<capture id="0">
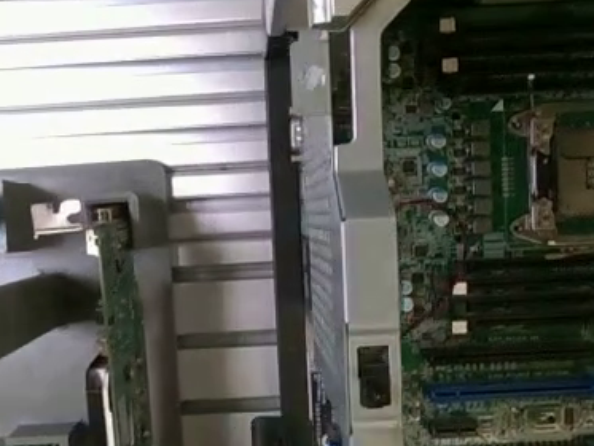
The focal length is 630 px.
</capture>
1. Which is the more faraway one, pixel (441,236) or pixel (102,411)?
pixel (441,236)
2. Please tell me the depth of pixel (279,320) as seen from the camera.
approx. 35cm
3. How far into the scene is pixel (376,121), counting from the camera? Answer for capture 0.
approx. 21cm
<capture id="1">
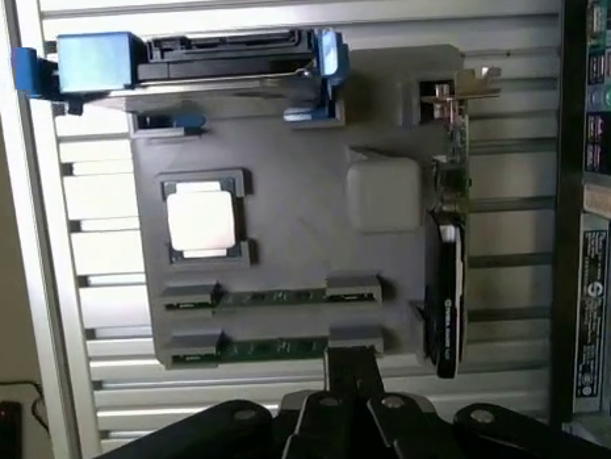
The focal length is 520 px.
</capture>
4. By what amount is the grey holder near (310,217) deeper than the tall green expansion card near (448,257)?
approx. 7cm
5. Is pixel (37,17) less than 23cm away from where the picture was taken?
no
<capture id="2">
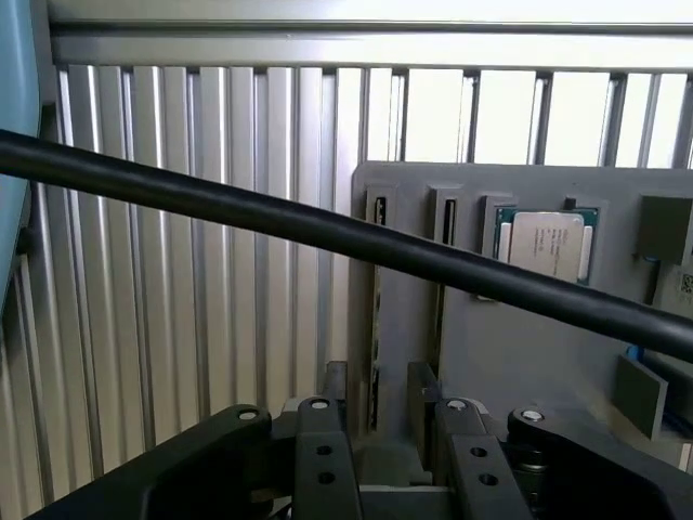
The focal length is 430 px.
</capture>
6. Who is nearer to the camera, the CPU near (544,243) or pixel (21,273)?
the CPU near (544,243)
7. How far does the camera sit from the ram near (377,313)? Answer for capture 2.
approx. 25cm
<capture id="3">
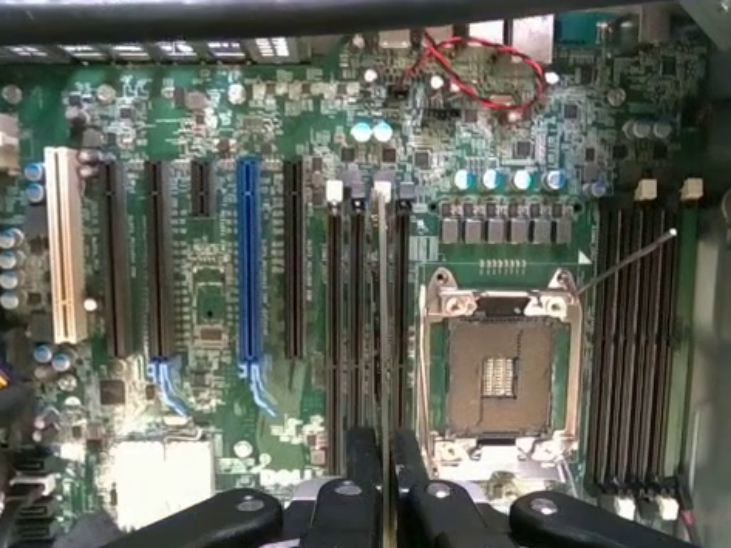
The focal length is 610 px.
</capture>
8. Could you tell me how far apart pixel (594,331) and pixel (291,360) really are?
approx. 14cm
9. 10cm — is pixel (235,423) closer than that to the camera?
no
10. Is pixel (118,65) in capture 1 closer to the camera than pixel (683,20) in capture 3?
yes
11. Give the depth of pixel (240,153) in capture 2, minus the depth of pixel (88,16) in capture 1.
-8cm
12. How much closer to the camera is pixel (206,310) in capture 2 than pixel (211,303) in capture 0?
9cm
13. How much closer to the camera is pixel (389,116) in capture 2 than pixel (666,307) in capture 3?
5cm
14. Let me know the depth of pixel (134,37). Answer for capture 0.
approx. 36cm
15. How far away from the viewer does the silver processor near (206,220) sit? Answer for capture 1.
approx. 33cm
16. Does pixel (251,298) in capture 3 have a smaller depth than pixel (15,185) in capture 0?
yes
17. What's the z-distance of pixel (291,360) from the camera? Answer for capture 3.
approx. 28cm
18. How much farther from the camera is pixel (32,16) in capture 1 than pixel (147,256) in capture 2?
7cm
